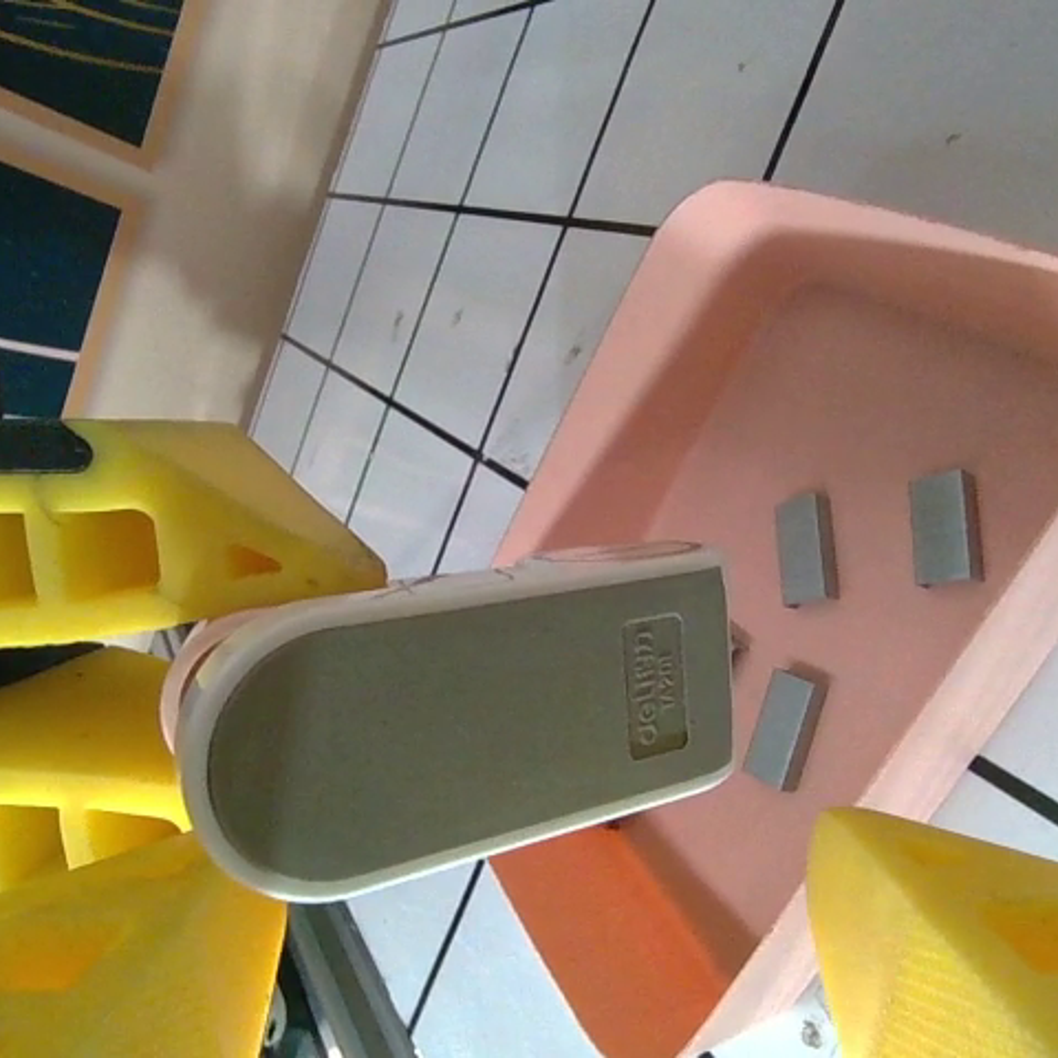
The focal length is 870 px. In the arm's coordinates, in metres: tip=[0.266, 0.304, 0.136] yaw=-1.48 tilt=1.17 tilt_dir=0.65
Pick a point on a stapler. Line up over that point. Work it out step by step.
Stapler: at (461, 715)
Spot straight below the gripper: (543, 859)
Error right in the image ~ 0.007 m, after correcting for the viewing angle (in raw pixels, the point is left of the landing spot)
Error up in the image ~ 0.012 m
Image right, in the arm's axes = (cos(yaw), sin(yaw)) = (cos(-1.48), sin(-1.48)) = (0.091, -0.996)
Image up, in the arm's axes = (-sin(yaw), cos(yaw)) = (0.996, 0.091)
Move = error right * image right + error up * image up = 0.007 * (0.091, -0.996) + 0.012 * (0.996, 0.091) = (0.013, -0.006) m
Goal = tip + move = (0.266, 0.304) + (0.013, -0.006) = (0.279, 0.298) m
Length of the move = sqrt(0.013**2 + (-0.006)**2) = 0.014 m
Lined up before the move (within 0.02 m)? 0.014 < 0.02, so yes
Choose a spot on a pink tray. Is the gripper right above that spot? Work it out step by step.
Pink tray: at (878, 375)
Spot straight below the gripper: (543, 859)
Error right in the image ~ -0.010 m, after correcting for the viewing angle (in raw pixels, the point is right of the landing spot)
Error up in the image ~ 0.118 m
Image right, in the arm's axes = (cos(yaw), sin(yaw)) = (cos(-1.48), sin(-1.48)) = (0.091, -0.996)
Image up, in the arm's axes = (-sin(yaw), cos(yaw)) = (0.996, 0.091)
Move = error right * image right + error up * image up = -0.010 * (0.091, -0.996) + 0.118 * (0.996, 0.091) = (0.117, 0.021) m
Goal = tip + move = (0.266, 0.304) + (0.117, 0.021) = (0.383, 0.325) m
Length of the move = sqrt(0.117**2 + 0.021**2) = 0.119 m
Lined up (within 0.02 m)? 0.119 >= 0.02, so no
